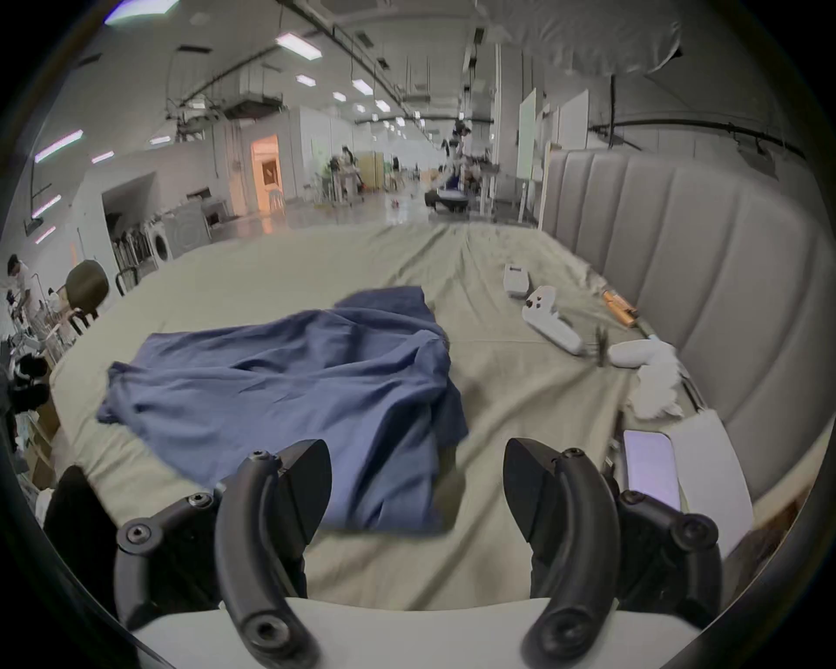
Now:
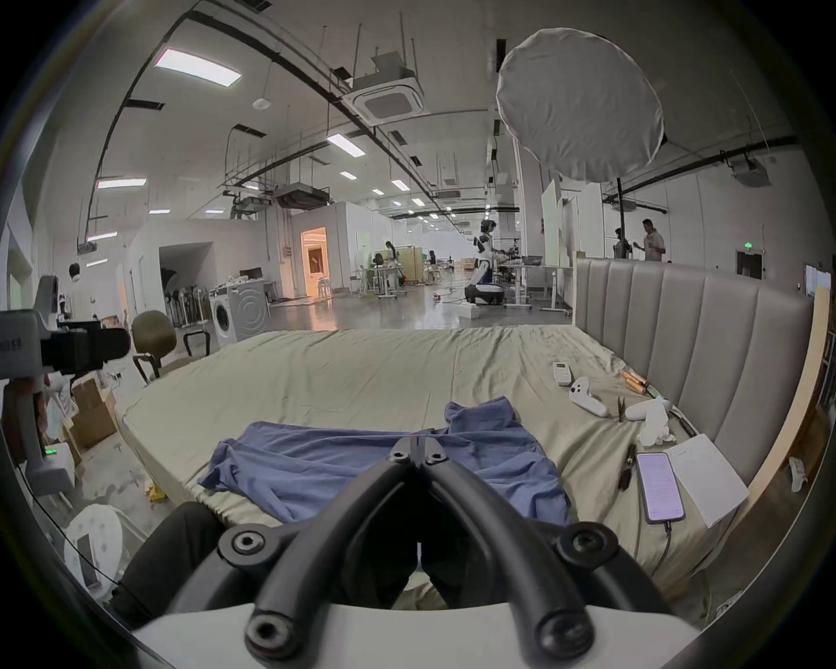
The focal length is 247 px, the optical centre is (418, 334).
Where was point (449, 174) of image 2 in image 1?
[420, 79]
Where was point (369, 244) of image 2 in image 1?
[327, 151]
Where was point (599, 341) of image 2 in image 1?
[571, 249]
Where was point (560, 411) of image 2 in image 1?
[506, 337]
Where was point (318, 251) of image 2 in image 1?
[272, 163]
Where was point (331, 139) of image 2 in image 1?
[283, 41]
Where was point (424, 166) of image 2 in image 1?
[392, 69]
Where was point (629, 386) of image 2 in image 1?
[612, 313]
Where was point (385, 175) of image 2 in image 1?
[346, 76]
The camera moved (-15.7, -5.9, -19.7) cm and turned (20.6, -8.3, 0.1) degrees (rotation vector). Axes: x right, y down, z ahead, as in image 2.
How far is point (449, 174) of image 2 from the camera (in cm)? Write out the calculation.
In image 1: (420, 79)
Lens distortion: too large to triangulate
Estimated depth ≈ 714.1 cm
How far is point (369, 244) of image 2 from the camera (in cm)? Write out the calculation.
In image 1: (327, 151)
Lens distortion: too large to triangulate
Estimated depth ≈ 752.2 cm
